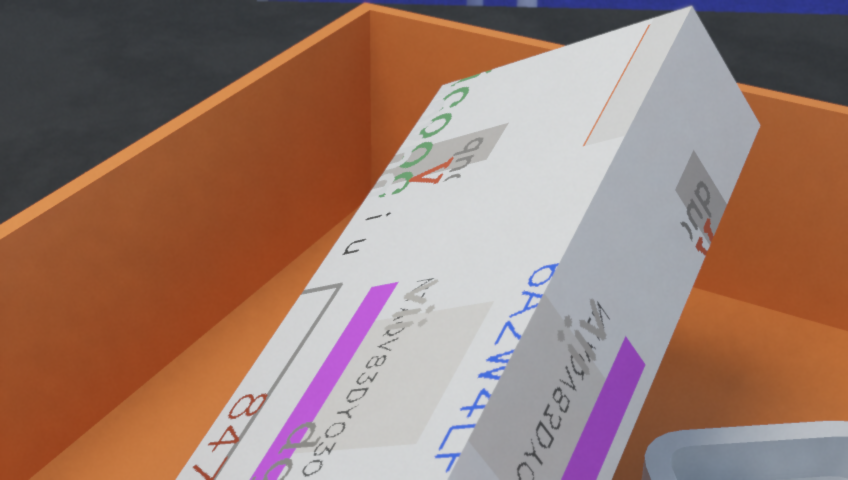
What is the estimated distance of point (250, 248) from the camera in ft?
1.38

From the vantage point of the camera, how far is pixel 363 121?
0.47m

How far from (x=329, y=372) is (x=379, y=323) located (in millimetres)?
16

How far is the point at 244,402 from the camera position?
0.31m

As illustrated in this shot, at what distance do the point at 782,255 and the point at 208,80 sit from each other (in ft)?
0.90

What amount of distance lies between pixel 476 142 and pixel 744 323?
0.409 feet

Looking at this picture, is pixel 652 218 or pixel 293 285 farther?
pixel 293 285

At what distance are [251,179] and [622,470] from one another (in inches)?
5.67

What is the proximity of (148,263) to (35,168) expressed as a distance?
0.506 feet

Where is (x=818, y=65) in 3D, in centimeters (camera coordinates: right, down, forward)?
(17.8, -7.9, 60.0)

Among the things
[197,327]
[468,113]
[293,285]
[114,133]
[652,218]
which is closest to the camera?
[652,218]

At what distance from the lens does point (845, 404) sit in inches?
15.14

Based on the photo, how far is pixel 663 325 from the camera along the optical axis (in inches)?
11.89

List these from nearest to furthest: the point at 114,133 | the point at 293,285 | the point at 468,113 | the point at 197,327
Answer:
the point at 468,113 < the point at 197,327 < the point at 293,285 < the point at 114,133

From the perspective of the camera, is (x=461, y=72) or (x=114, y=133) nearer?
(x=461, y=72)

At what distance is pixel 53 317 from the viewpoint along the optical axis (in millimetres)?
345

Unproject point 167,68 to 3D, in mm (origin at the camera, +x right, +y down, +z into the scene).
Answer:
(-114, -76, 590)

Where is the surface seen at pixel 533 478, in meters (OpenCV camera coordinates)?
(0.021, 0.046, 0.259)

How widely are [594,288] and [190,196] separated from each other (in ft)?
0.48

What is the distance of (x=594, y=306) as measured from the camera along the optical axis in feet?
0.93

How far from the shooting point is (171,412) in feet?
1.24

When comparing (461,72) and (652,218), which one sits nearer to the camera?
(652,218)

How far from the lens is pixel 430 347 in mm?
281
